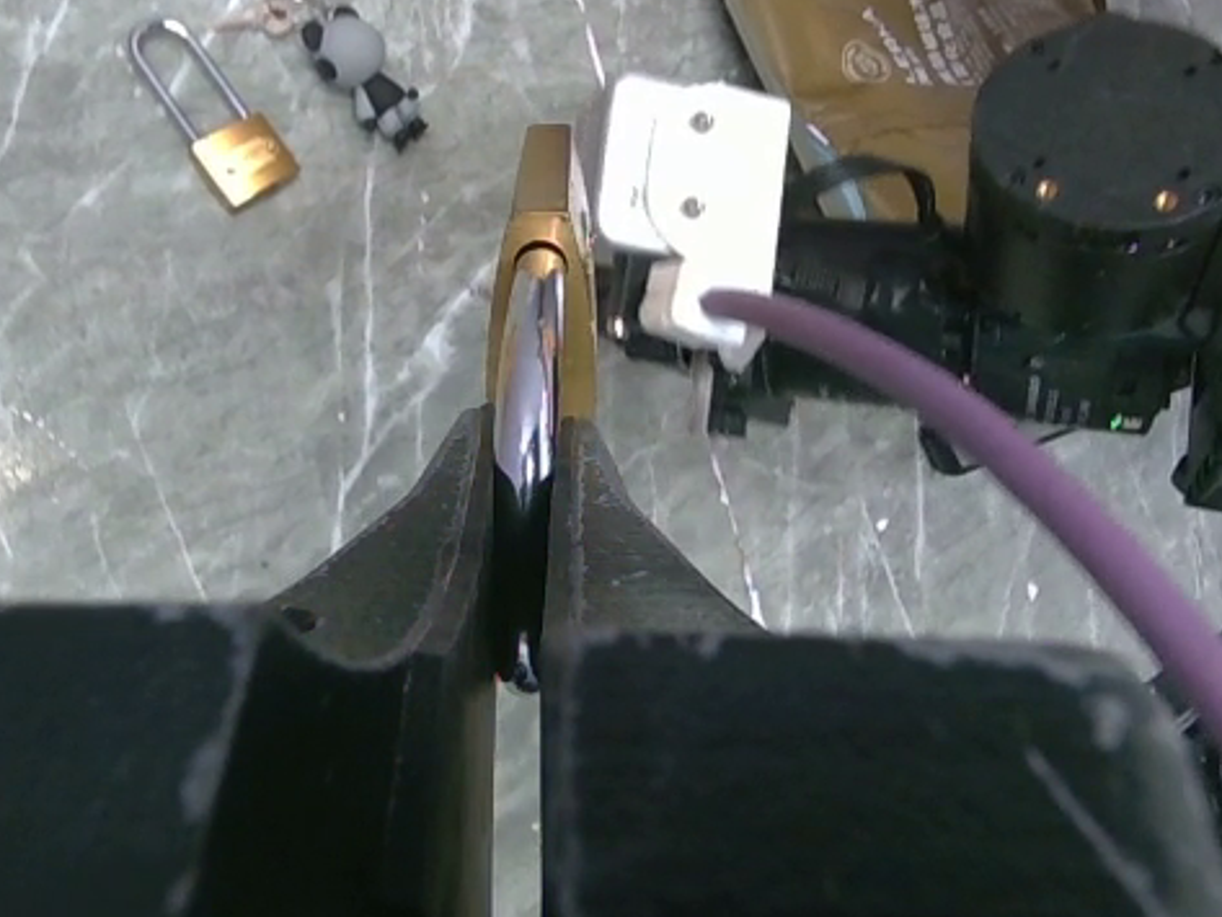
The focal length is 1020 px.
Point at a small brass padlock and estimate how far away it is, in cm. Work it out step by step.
Pixel: (241, 156)
Opposite edges: (151, 21), (266, 193)
Apparent span = √((266 - 151)² + (193 - 21)²) = 207 px
Real span ≈ 7.7 cm
Distance from the camera = focal length × real span / apparent span = 1020 × 7.7 / 207 = 37.9 cm
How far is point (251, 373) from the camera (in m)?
0.356
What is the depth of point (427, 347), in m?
0.390
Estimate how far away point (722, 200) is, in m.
0.226
